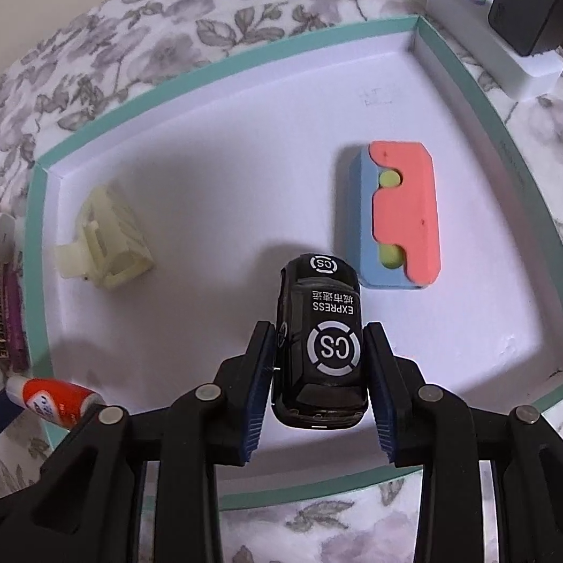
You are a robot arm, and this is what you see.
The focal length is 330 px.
1. If the arm adds an item to the left end of the row formed by the black adapter and the black toy car, which one does it go next to, the black adapter or the black toy car?
the black toy car
2. A tray lid slides in from the camera's right side. Which is hidden last: the black toy car or the white power strip?
the black toy car
3. Cutting a taut straight cable from the camera to each object, which object, the black toy car or the white power strip, gets the longer cable?
the white power strip
4. Moving sideways, through which edge could the black adapter leave the frame only after the longer trip: left or right?
left
5. Is a small leftward camera yaw a good way to centre the white power strip?
no
